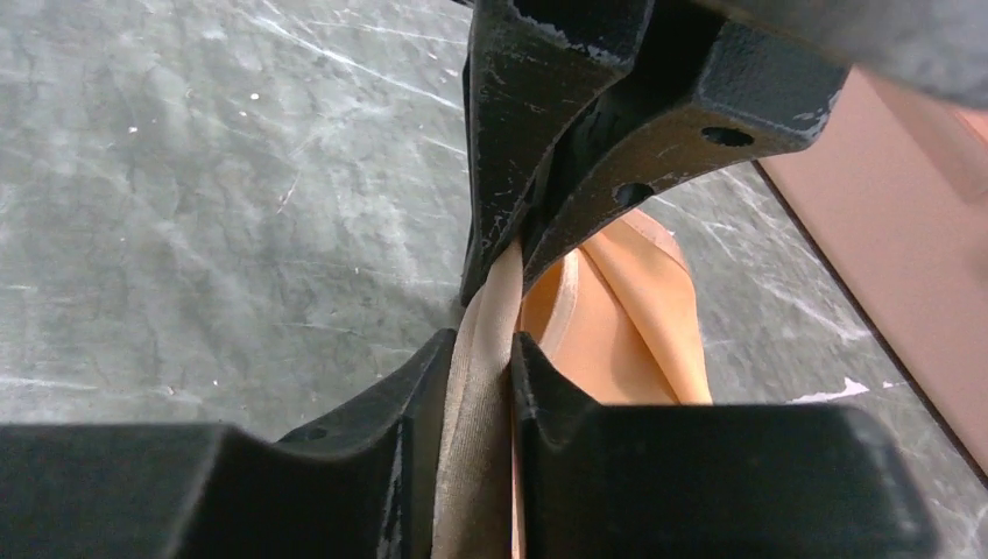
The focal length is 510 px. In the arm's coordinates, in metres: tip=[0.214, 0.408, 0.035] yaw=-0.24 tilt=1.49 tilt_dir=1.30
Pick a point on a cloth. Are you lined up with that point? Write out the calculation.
Cloth: pixel (605, 311)
Spot straight below the gripper: (483, 340)
Offset right in the picture: about 0.058 m
Offset up in the picture: about 0.035 m
Picture right, in the arm's axes = (cos(yaw), sin(yaw)) = (cos(-0.24), sin(-0.24)) = (0.971, -0.238)
Picture up, in the arm's axes = (-sin(yaw), cos(yaw)) = (0.238, 0.971)
Move = offset right * picture right + offset up * picture up = 0.058 * (0.971, -0.238) + 0.035 * (0.238, 0.971) = (0.065, 0.020) m
Goal = tip + move = (0.214, 0.408) + (0.065, 0.020) = (0.279, 0.428) m
Distance to move = sqrt(0.065^2 + 0.020^2) = 0.068 m
Lined up (within 0.02 m)? 0.068 >= 0.02, so no
